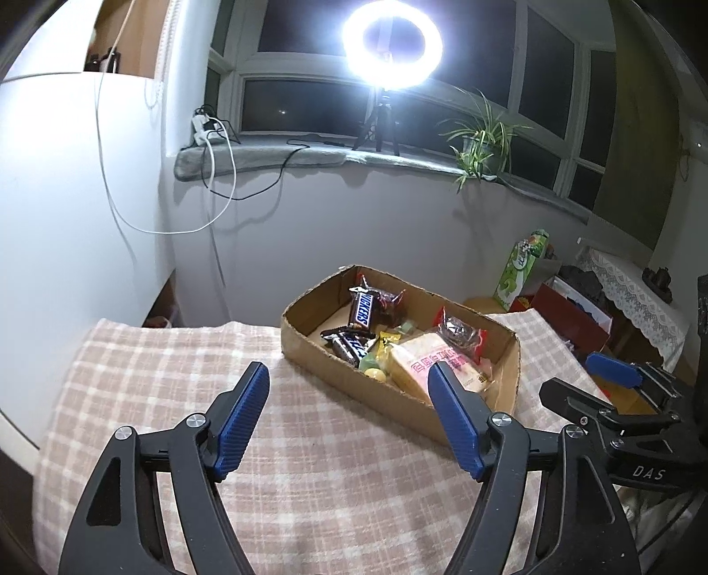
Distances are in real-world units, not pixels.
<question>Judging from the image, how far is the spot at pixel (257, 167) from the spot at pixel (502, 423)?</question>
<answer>About 66.5 centimetres apart.</answer>
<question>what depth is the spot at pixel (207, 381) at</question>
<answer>The camera is 26.7 centimetres from the spot at pixel (207, 381).</answer>
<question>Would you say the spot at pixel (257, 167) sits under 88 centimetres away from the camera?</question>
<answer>Yes.</answer>
